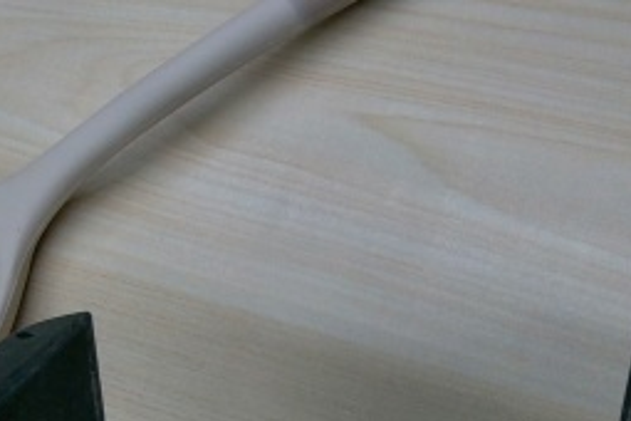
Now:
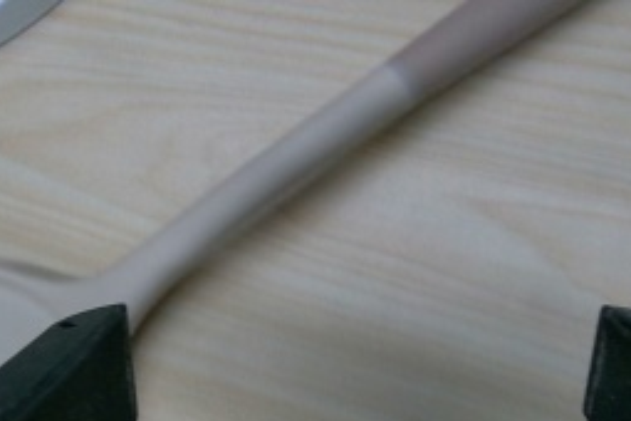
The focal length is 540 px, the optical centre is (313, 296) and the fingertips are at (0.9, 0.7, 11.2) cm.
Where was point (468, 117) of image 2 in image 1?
[358, 44]
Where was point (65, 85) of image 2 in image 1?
out of view
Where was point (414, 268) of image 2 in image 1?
[304, 174]
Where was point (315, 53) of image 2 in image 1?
out of view
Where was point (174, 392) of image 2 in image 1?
[83, 288]
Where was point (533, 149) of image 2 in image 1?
[415, 71]
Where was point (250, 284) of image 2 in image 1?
[156, 191]
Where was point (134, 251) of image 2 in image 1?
[38, 159]
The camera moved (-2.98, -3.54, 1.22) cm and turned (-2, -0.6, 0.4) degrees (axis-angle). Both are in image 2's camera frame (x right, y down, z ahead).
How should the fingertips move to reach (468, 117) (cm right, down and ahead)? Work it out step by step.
Match in image 1: (358, 44)
Lens distortion: small
Without the rotation = (358, 44) rotated by (2, 0.6, -0.4) degrees = (363, 20)
Shift in x = 363 - 468 = -105 px
Pixels from centre = 363 - 313 = 50 px
Depth = (focal length × move right - pixels from centre × move ahead) / shift = (540 × (-2.98) - 50 × 1.22) / (-105) = (-1609.2 - 61) / (-105) = -1670.2 / (-105) = 15.9 cm
Right of the camera = (x - centre x) × depth / focal length = (468 - 313) × 15.9 / 540 = 4.6 cm
Down from the camera = (y - centre y) × depth / focal length = (117 - 296) × 15.9 / 540 = -5.3 cm
Offset = (right, down, depth) - fingertips = (4.6, -5.3, 15.9) - (0.9, 0.7, 11.2) = (3.7, -6.0, 4.7) cm
Would closing now pinch that exact spot? no
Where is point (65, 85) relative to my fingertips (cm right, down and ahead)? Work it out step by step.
Match in image 1: out of view, so can't triangulate
Depth by eye ≈ 18.2 cm
Right of the camera = (x - centre x) × depth / focal length = (65 - 313) × 18.2 / 540 = -8.4 cm
Down from the camera = (y - centre y) × depth / focal length = (85 - 296) × 18.2 / 540 = -7.1 cm
Offset = (right, down, depth) - fingertips = (-8.4, -7.1, 18.2) - (0.9, 0.7, 11.2) = (-9.3, -7.8, 7.0) cm
Would closing now pinch that exact spot? no
